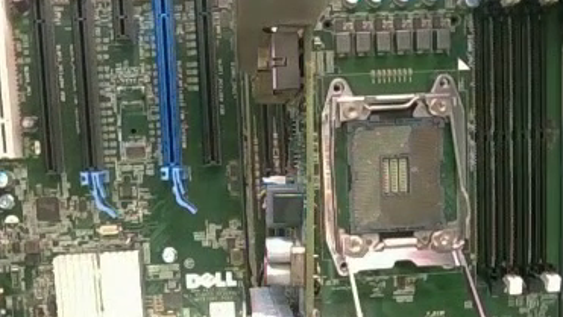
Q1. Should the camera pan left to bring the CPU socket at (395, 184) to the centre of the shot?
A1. no

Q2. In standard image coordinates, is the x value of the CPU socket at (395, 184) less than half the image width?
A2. no

